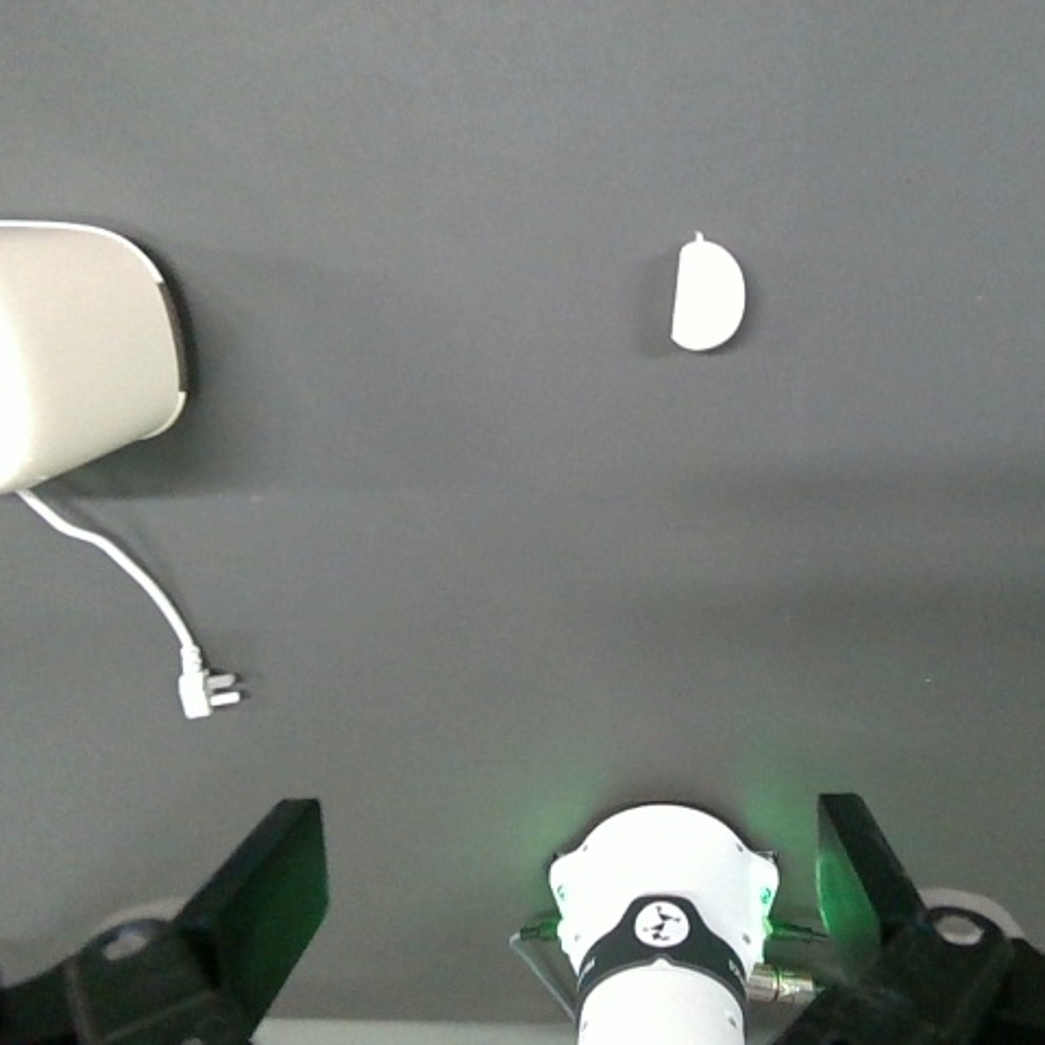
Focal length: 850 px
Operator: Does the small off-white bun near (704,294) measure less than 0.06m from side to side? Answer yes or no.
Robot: yes
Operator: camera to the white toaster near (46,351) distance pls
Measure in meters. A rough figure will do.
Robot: approx. 0.43m
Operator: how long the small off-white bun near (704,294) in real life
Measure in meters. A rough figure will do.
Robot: approx. 0.07m
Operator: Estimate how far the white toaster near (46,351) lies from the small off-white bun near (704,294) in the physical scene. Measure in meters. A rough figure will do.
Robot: approx. 0.36m
